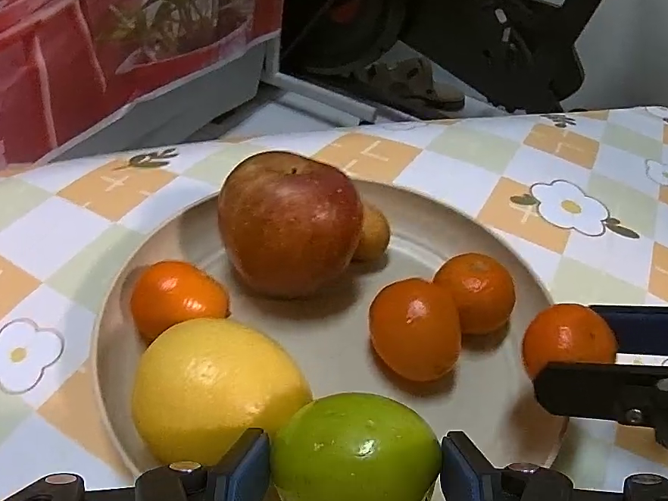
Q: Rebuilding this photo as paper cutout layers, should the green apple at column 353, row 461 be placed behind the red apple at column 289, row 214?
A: No.
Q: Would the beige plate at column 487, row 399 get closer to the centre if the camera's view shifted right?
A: Yes.
